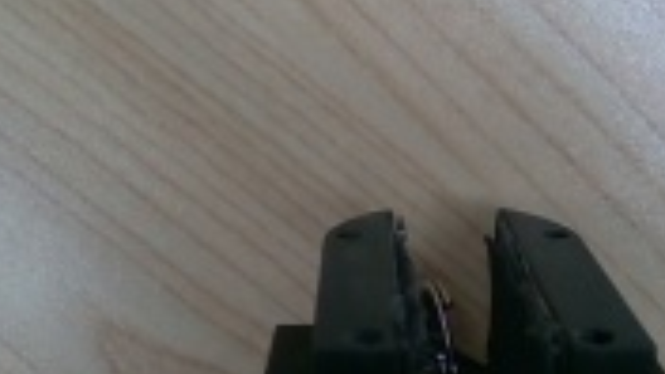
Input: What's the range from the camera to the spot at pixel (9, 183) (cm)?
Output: 12.3 cm
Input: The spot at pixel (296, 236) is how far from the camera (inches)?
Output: 4.6 in
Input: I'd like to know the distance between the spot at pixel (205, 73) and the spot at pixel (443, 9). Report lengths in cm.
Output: 3.4 cm
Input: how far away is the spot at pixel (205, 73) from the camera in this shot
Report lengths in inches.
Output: 4.6 in
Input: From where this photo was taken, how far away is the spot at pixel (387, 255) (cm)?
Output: 8.5 cm
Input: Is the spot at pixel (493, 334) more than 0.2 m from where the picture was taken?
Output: nope
